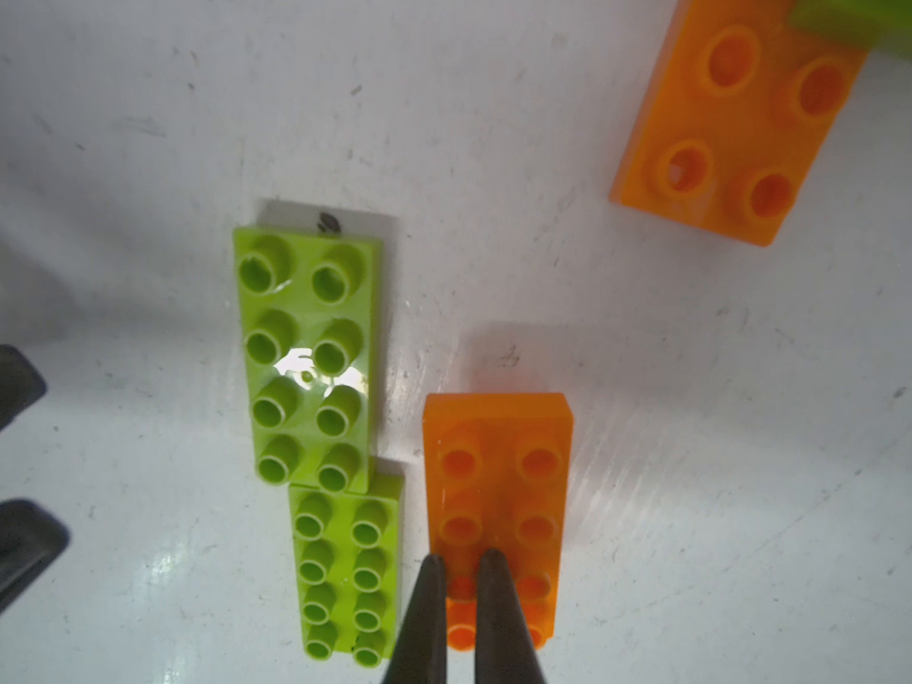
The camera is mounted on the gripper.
Scanning the image column by column from right to left, which do you reach first, the green brick at pixel 347,563 or the lone orange brick at pixel 500,480? Answer: The lone orange brick
Exchanging the green brick at pixel 347,563 with the lone orange brick at pixel 500,480, does the green brick at pixel 347,563 travel toward the image's left or right side? Answer: Right
